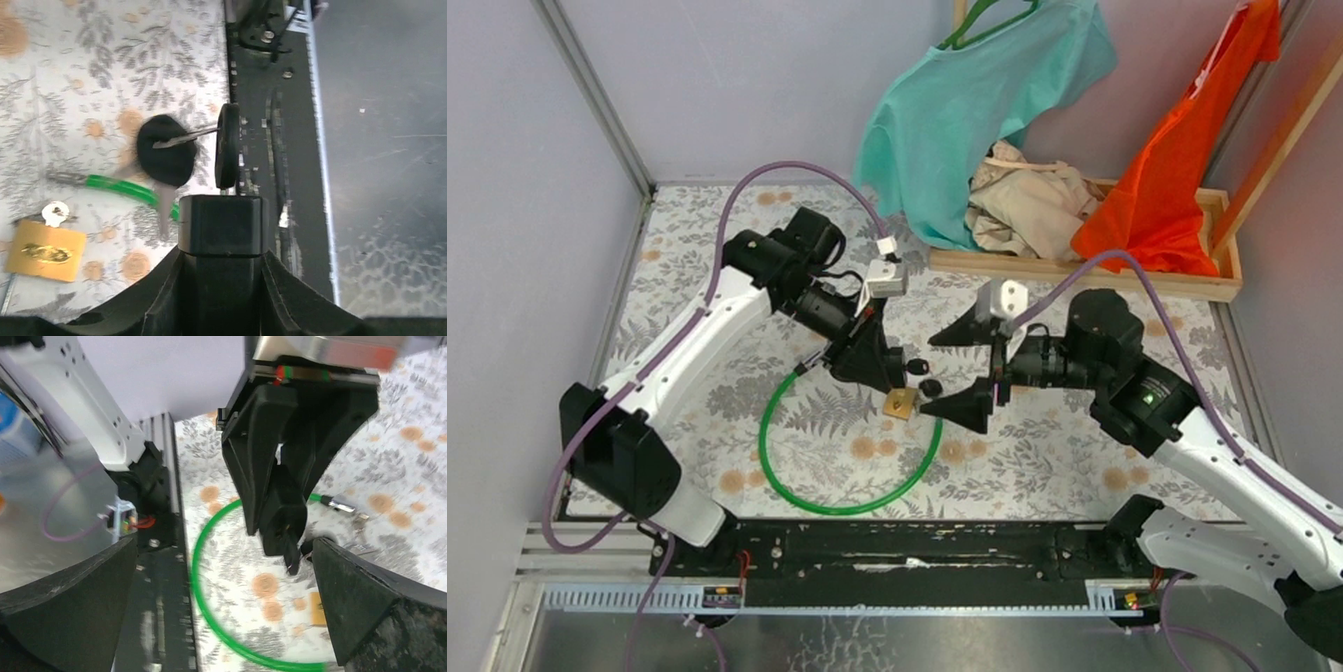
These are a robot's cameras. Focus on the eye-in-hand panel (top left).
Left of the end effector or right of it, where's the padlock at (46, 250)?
left
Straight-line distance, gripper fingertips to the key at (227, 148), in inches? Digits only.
2.0
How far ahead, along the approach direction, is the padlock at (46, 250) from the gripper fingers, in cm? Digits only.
8.6
